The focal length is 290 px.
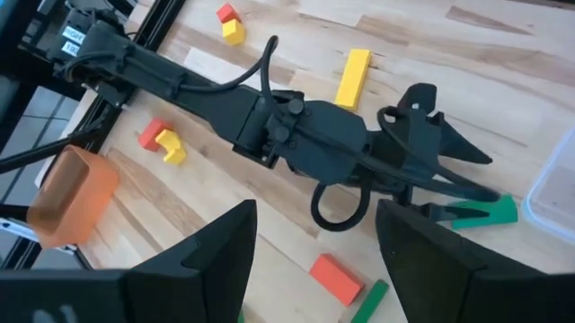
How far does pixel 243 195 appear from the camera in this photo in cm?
47.2

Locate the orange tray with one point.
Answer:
(67,197)

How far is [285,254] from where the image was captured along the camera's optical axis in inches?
16.45

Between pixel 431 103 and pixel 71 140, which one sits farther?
pixel 71 140

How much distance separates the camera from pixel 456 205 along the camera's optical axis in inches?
13.08

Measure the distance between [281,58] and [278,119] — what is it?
0.302 m

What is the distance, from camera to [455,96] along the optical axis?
1.217ft

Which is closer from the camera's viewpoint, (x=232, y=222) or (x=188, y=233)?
(x=232, y=222)

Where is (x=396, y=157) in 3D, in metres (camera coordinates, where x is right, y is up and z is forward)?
(0.092, 0.006, 0.255)

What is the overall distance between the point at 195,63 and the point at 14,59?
0.611 metres

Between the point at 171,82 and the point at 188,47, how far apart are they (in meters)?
0.373

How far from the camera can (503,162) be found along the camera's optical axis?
33.1 centimetres

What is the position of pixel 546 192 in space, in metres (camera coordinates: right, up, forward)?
(0.272, -0.030, 0.308)

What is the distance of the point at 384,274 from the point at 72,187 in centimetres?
64.8

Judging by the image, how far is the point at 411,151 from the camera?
24.7cm

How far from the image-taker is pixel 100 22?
0.306 m

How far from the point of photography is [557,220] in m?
0.298

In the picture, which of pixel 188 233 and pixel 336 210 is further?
pixel 188 233
